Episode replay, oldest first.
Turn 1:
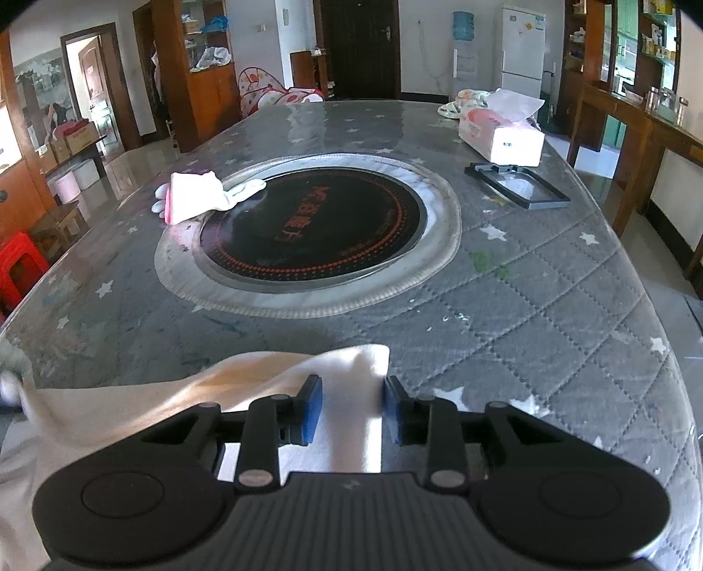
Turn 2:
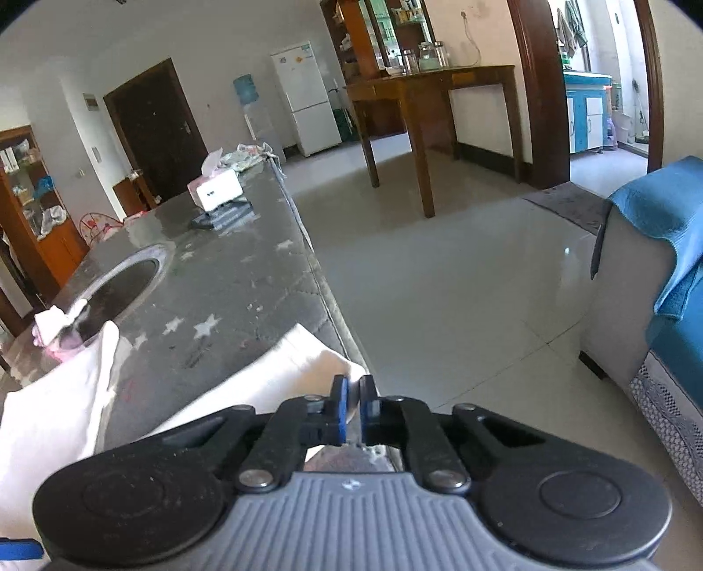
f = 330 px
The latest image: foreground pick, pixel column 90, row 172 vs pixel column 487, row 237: Pixel column 487, row 237.
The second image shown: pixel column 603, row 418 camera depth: 0.657 m.
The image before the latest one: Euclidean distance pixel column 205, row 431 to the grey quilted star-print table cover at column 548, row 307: 0.228 m.
